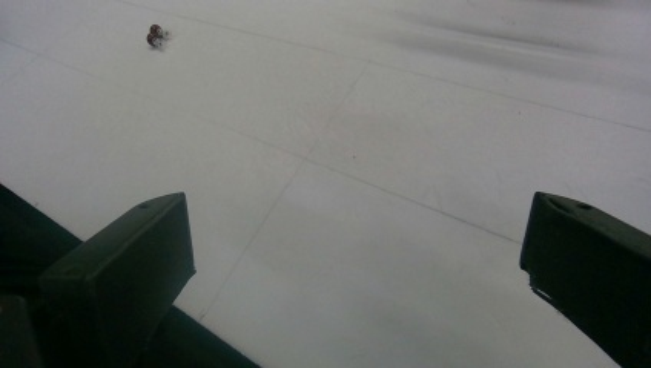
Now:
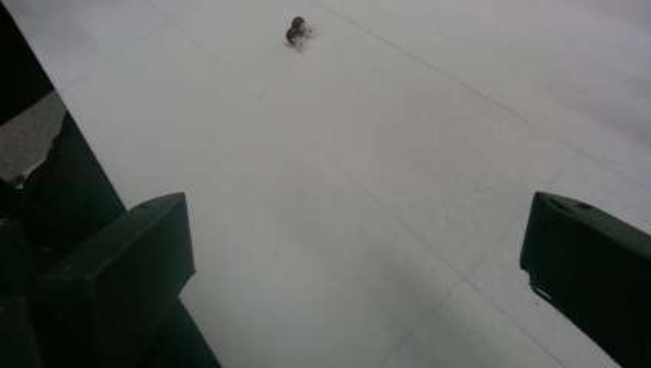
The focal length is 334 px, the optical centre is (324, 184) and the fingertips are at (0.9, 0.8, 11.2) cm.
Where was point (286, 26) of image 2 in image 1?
[145, 34]
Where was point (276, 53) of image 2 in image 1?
[142, 56]
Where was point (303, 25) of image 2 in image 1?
[159, 30]
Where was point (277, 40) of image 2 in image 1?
[140, 47]
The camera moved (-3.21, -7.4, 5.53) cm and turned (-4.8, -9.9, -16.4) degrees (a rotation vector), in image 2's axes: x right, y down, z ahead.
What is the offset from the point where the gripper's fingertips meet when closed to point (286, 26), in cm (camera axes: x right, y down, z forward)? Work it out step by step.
Same point in image 1: (145, 34)
Lens distortion: small
With the camera's turn undone = (145, 34) rotated by (4.8, 9.9, 16.4) degrees = (258, -26)
Shift in y = -26 − 26 = -52 px
Pixels from centre = -26 − 184 = -210 px
Depth = (focal length × move down − pixels from centre × move ahead) / shift = (334 × (-7.4) − (-210) × 5.53) / (-52) = (-2471.6 − (-1161.3)) / (-52) = -1310.3 / (-52) = 25.2 cm
Right of the camera = (x − centre x) × depth / focal length = (286 − 324) × 25.2 / 334 = -2.9 cm
Down from the camera = (y − centre y) × depth / focal length = (26 − 184) × 25.2 / 334 = -11.9 cm
From the fingertips = (right, down, depth) − fingertips = (-2.9, -11.9, 25.2) − (0.9, 0.8, 11.2) = (-3.8, -12.7, 14.0) cm
Between the fingers? no
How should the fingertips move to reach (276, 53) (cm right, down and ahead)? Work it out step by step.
Same point in image 1: (142, 56)
Lens distortion: small
With the camera's turn undone = (142, 56) rotated by (4.8, 9.9, 16.4) degrees = (250, -5)
Shift in y = -5 − 53 = -58 px
Pixels from centre = -5 − 184 = -189 px
Depth = (focal length × move down − pixels from centre × move ahead) / shift = (334 × (-7.4) − (-189) × 5.53) / (-58) = (-2471.6 − (-1045.17)) / (-58) = -1426.43 / (-58) = 24.6 cm
Right of the camera = (x − centre x) × depth / focal length = (276 − 324) × 24.6 / 334 = -3.5 cm
Down from the camera = (y − centre y) × depth / focal length = (53 − 184) × 24.6 / 334 = -9.6 cm
From the fingertips = (right, down, depth) − fingertips = (-3.5, -9.6, 24.6) − (0.9, 0.8, 11.2) = (-4.4, -10.4, 13.4) cm
Between the fingers? no
